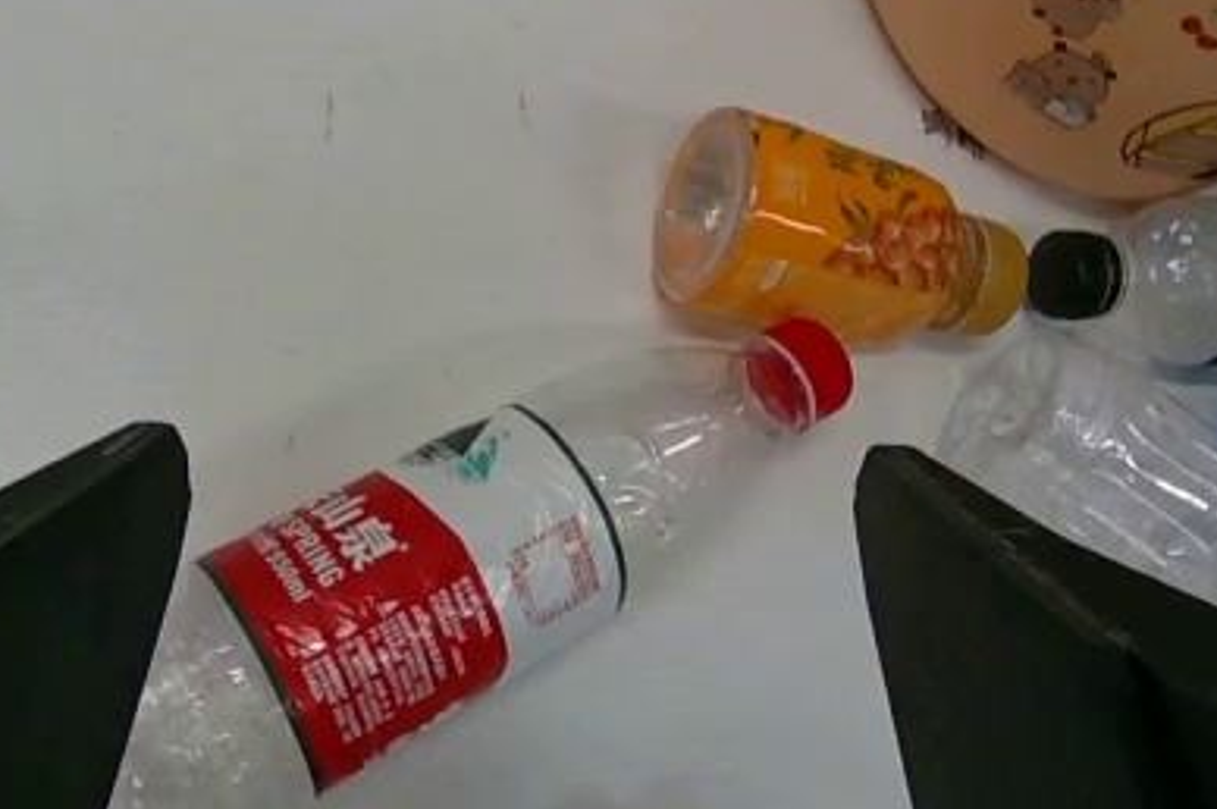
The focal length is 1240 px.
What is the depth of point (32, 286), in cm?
32.9
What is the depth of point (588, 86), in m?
0.413
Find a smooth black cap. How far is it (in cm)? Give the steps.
Pixel: (1077, 264)
Edge pixels: (1075, 233), (1075, 318)
Size in pixels = 318 - 233 = 85 px
True size: about 2.9 cm
Depth = focal length * true size / size in pixels = 1240 * 2.9 / 85 = 42.3 cm
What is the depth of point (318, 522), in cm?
28.6
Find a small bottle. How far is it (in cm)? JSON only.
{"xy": [785, 217], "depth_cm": 35.1}
